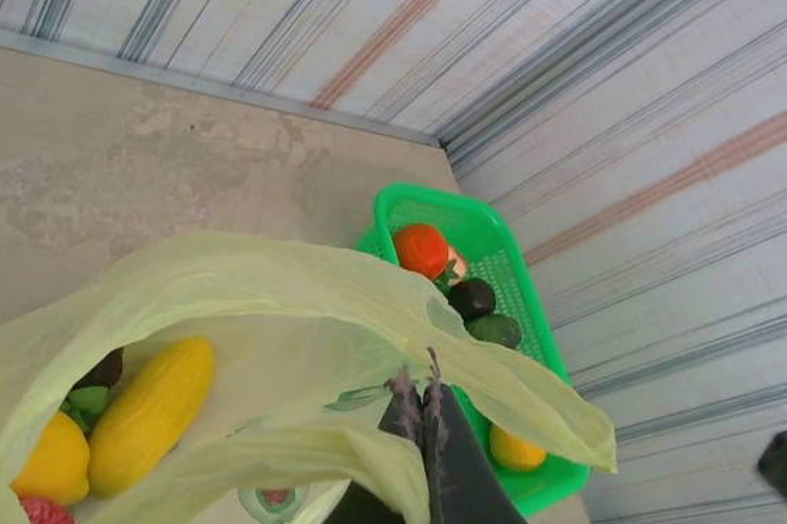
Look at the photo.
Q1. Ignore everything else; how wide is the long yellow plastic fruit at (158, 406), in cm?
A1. 5.3 centimetres.

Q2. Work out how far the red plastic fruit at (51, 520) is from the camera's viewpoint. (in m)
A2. 0.311 metres.

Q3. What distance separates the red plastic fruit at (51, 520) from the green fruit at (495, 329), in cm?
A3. 49.5 centimetres.

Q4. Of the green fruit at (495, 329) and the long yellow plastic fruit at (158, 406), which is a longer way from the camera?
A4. The green fruit.

